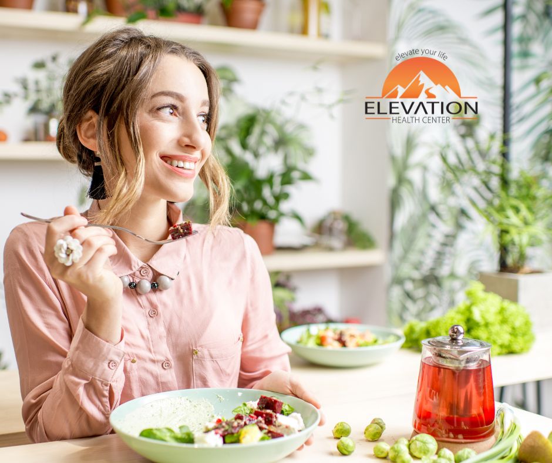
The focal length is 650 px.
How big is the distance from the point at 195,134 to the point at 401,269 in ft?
8.00

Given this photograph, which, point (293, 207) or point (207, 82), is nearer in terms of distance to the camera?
point (207, 82)

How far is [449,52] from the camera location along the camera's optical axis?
11.1 feet

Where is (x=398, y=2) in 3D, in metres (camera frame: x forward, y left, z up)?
(3.42, -0.64, 1.19)

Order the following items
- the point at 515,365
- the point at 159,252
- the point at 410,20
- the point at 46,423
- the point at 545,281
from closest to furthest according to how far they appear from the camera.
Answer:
the point at 46,423 < the point at 159,252 < the point at 515,365 < the point at 545,281 < the point at 410,20

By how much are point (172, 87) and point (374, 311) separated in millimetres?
2600

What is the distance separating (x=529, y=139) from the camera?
3453 millimetres

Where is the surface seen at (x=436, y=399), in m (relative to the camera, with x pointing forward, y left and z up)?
(1.05, -0.26, -0.27)

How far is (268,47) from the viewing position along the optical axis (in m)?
3.29

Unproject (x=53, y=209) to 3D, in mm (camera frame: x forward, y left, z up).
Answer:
(3307, 1126, 111)

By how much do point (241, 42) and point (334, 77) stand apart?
828mm

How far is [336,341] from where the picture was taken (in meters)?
1.78

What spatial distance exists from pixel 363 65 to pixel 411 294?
131 cm

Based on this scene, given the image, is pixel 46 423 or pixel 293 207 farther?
pixel 293 207

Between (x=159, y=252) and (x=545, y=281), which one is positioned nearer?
(x=159, y=252)

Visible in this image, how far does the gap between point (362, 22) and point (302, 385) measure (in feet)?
9.58

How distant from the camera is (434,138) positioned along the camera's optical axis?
3.47m

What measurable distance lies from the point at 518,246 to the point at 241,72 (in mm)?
1944

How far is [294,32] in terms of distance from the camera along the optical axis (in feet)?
11.6

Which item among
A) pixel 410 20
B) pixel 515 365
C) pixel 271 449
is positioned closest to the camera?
pixel 271 449

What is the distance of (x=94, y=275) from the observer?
0.98 m

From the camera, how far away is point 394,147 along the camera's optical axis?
351 centimetres

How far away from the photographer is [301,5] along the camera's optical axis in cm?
354
